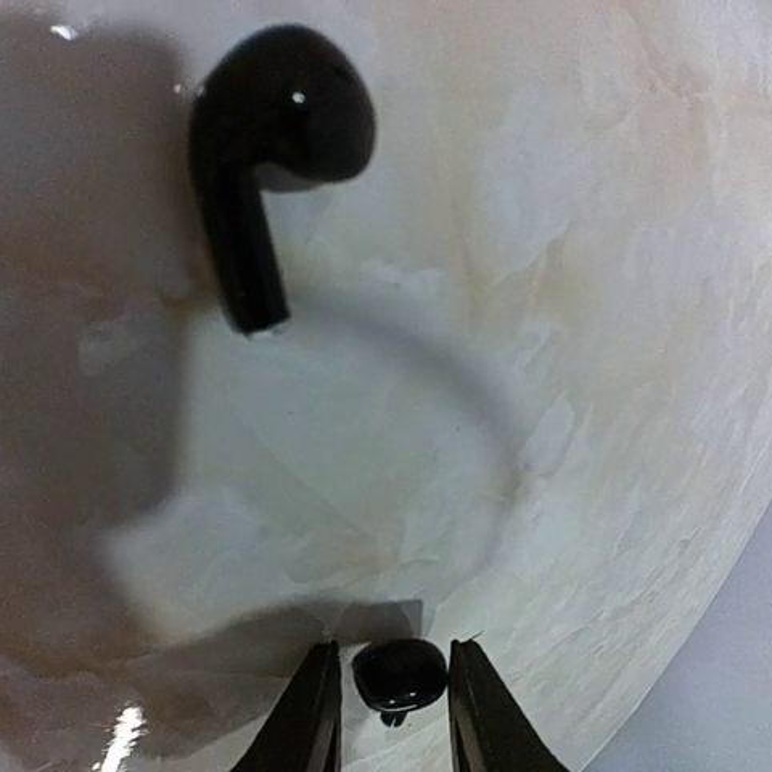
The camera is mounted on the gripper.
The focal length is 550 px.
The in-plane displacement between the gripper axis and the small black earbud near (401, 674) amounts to 0.1 cm right and 0.3 cm down.
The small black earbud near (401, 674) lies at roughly 9.4 cm from the camera.
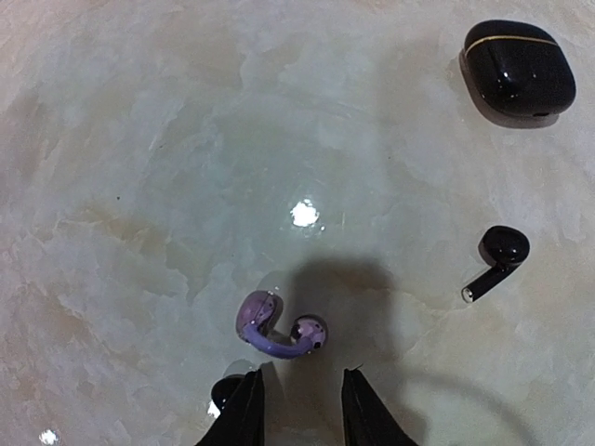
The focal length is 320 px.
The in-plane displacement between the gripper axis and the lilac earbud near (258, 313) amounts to 1.4 cm left and 1.6 cm up.
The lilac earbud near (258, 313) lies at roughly 10.2 cm from the camera.
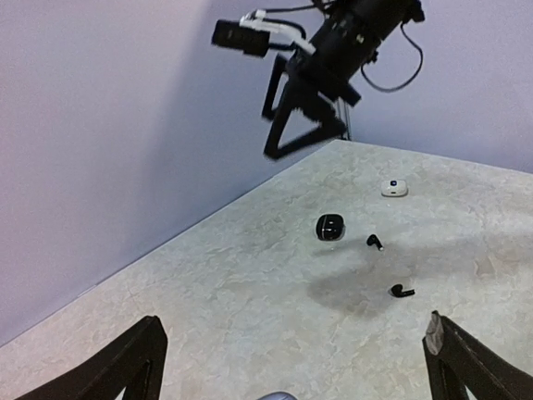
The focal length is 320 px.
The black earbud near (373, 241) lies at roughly 47.7 cm from the camera.
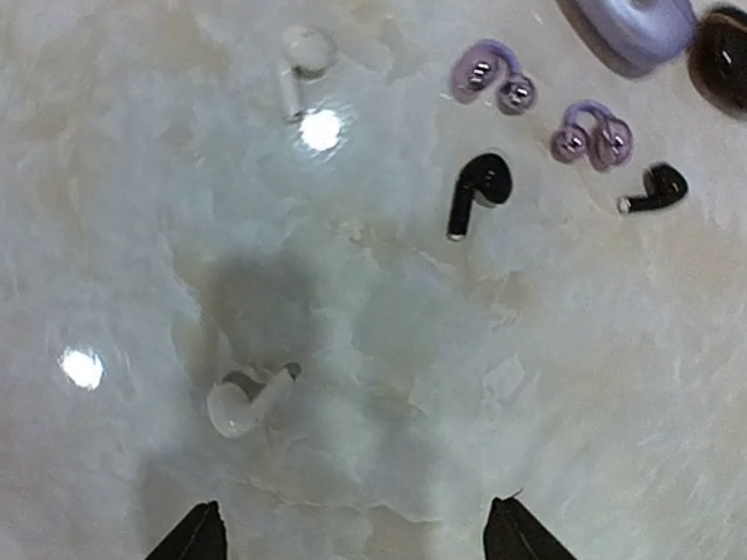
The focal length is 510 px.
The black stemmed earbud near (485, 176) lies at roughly 16.6 cm from the camera.
